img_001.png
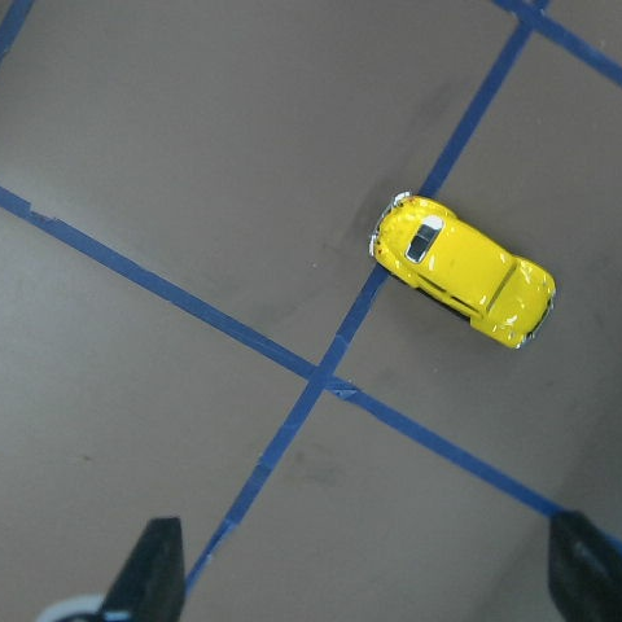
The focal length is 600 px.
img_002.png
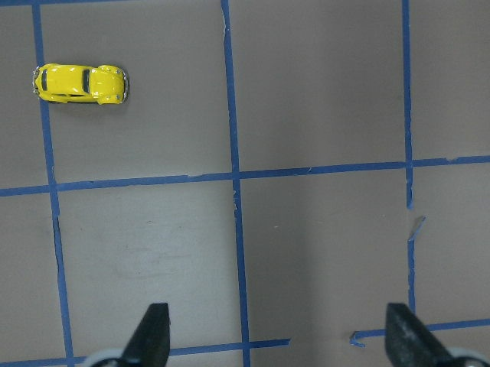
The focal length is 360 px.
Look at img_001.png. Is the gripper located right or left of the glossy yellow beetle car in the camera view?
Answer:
left
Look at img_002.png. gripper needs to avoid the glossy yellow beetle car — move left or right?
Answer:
right
